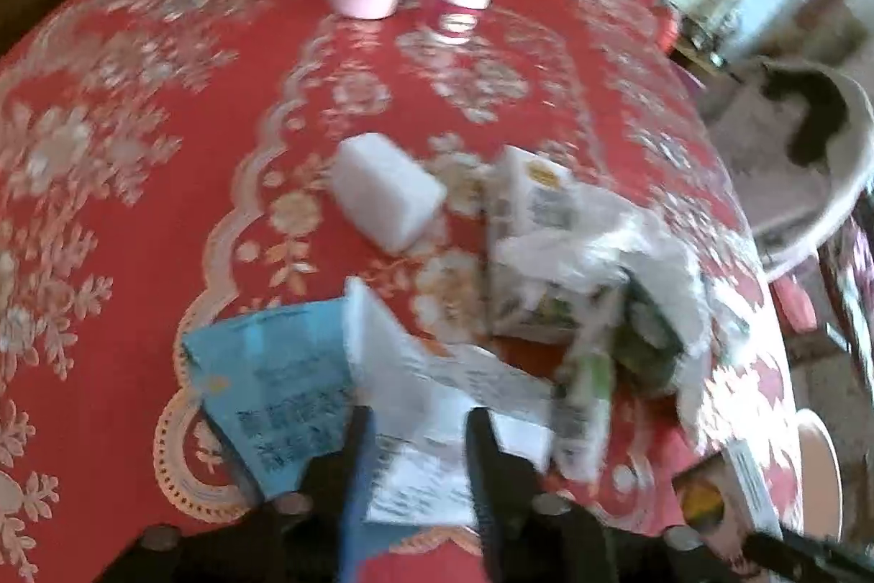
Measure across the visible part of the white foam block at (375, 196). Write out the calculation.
True size ≈ 4.8 cm
Edge pixels: (352, 224), (410, 156)
Size in pixels = √((410 − 352)² + (224 − 156)²) = 89 px
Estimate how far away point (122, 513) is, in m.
0.15
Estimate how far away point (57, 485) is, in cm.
14.0
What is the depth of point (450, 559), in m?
0.19
